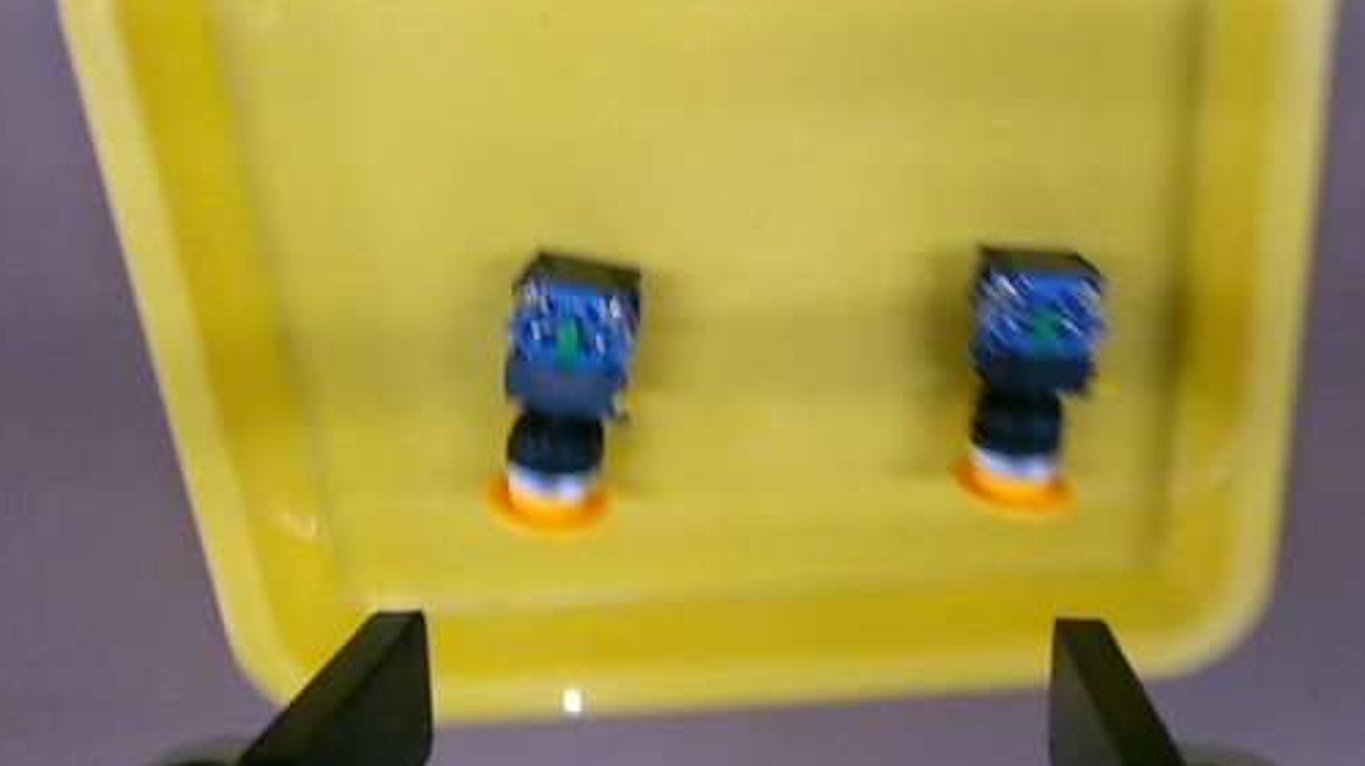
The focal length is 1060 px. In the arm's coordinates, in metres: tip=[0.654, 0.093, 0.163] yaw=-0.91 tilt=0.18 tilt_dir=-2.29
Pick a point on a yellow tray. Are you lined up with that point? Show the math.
Yellow tray: pixel (775, 72)
Where the gripper would land: (762, 286)
Gap right in the image: about 0.006 m
Gap up in the image: about 0.068 m
Image right, in the arm's axes = (cos(yaw), sin(yaw)) = (cos(-0.91), sin(-0.91)) = (0.614, -0.790)
Image up, in the arm's axes = (-sin(yaw), cos(yaw)) = (0.790, 0.614)
Move = gap right * image right + gap up * image up = 0.006 * (0.614, -0.790) + 0.068 * (0.790, 0.614) = (0.057, 0.037) m
Target = tip + move = (0.654, 0.093) + (0.057, 0.037) = (0.711, 0.130) m
Length of the move = sqrt(0.057^2 + 0.037^2) = 0.068 m
Lined up (within 0.02 m)? 0.068 >= 0.02, so no
